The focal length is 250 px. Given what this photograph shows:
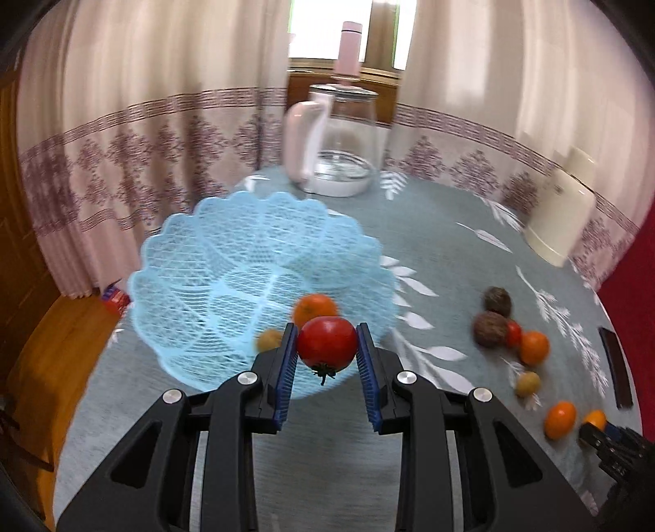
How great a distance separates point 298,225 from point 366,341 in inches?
7.65

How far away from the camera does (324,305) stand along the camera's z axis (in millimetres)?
197

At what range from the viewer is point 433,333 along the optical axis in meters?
0.227

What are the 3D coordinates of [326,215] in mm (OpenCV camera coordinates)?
(1, -56, 266)

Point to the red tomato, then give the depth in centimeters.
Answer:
(326, 343), 10.7 centimeters

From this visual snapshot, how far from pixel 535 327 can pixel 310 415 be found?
0.295 metres

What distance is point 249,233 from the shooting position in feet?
0.876

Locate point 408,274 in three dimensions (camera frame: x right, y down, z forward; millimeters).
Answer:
(99, 8, 287)

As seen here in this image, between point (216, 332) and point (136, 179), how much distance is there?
2.178 feet

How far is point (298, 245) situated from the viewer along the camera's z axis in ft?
0.901

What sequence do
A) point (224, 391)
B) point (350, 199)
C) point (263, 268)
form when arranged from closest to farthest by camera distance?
point (224, 391), point (263, 268), point (350, 199)

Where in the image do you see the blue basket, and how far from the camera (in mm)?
[197,262], 228 mm

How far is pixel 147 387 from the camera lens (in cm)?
14.3

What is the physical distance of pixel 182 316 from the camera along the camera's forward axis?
0.610 feet

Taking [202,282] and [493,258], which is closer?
[202,282]

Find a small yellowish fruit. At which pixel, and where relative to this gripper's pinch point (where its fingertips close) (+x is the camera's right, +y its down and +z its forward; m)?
(269, 339), offset (-0.041, 0.018, 0.049)

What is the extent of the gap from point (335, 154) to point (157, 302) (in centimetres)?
36.8

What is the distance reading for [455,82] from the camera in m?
0.416

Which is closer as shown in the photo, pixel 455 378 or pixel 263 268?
pixel 455 378

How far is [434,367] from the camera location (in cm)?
19.8
